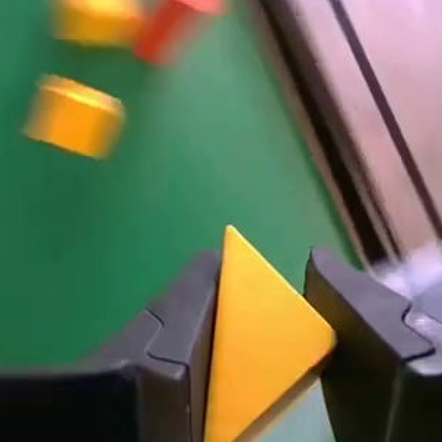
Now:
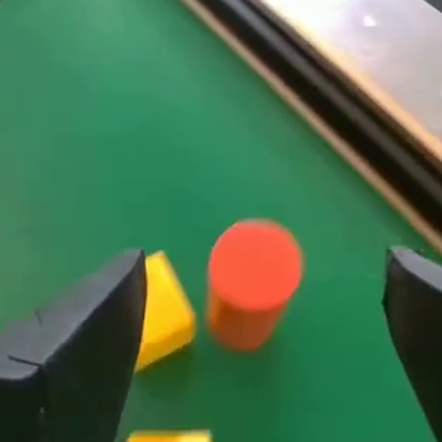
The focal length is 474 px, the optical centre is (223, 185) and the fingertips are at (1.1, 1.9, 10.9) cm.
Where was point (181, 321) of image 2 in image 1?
[121, 8]
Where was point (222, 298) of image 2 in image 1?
out of view
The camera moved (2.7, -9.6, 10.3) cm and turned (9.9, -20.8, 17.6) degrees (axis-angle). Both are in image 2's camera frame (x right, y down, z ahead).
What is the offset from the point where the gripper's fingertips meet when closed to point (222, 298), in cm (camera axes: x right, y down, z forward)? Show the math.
Same point in image 1: out of view, so can't triangulate
Depth by eye ≈ 14.3 cm
Right of the camera = (x - centre x) · depth / focal length = (222 - 223) · 14.3 / 474 = 0.0 cm
Down from the camera = (y - centre y) · depth / focal length = (298 - 185) · 14.3 / 474 = 3.4 cm
Offset = (right, down, depth) - fingertips = (0.0, 3.4, 14.3) - (1.1, 1.9, 10.9) = (-1.1, 1.5, 3.4) cm
Between the fingers? no
